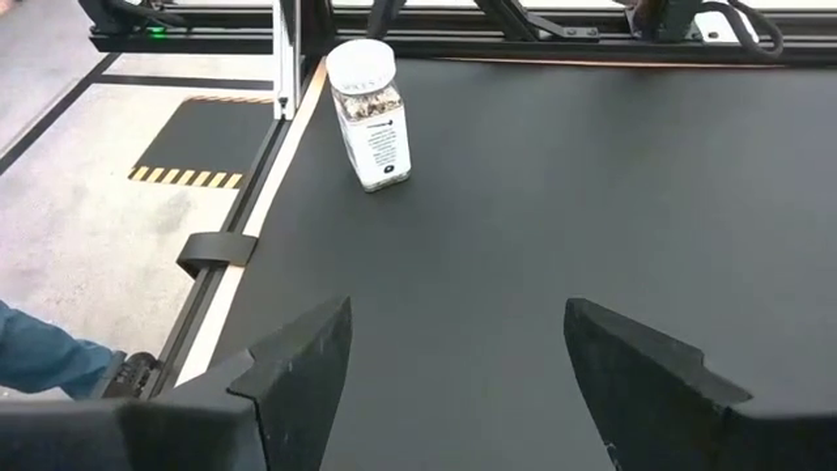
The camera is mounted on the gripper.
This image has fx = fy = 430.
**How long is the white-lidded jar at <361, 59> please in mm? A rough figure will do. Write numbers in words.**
One hundred ten millimetres.

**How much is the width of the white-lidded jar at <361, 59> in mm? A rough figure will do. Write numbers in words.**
Forty-six millimetres.

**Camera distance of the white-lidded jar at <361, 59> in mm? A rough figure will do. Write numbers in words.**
Two hundred seventy-nine millimetres.

